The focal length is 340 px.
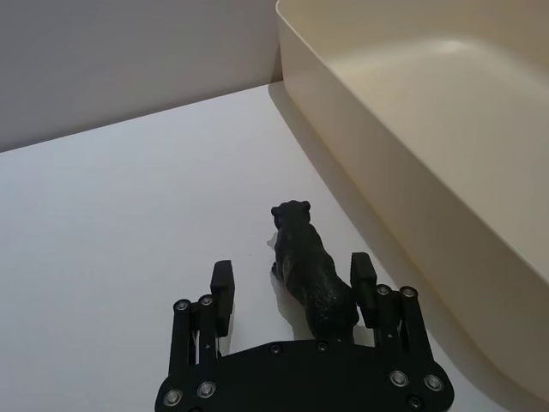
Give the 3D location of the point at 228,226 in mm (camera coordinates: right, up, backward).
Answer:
(-30, -12, -223)

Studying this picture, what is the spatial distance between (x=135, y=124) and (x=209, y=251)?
13.5cm

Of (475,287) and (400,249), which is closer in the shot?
(475,287)

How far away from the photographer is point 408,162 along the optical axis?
16.3cm

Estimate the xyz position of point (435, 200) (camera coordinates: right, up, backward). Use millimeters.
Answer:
(74, 3, -154)

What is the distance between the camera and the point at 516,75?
33.3cm

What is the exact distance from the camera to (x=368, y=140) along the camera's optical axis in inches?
7.64

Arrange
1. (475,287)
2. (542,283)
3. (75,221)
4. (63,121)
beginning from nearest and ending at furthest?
(542,283) → (475,287) → (75,221) → (63,121)

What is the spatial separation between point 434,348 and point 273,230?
11.4 centimetres

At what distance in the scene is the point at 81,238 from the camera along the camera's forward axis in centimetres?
21.0

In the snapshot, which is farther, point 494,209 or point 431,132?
point 431,132

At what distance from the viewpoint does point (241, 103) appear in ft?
0.990

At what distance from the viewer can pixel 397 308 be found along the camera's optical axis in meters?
0.150

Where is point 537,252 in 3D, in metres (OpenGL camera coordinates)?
(0.165, -0.028, -0.209)

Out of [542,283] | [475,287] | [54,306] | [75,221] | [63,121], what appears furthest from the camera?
[63,121]

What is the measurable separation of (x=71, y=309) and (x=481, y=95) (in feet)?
1.221

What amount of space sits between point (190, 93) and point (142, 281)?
18.2cm

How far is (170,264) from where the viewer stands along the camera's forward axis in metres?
0.204

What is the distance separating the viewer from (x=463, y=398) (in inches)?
6.60

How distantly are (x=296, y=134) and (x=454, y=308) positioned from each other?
0.170 metres

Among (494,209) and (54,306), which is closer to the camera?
(54,306)

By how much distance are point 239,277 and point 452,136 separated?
0.208 m

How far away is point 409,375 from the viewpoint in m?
0.109
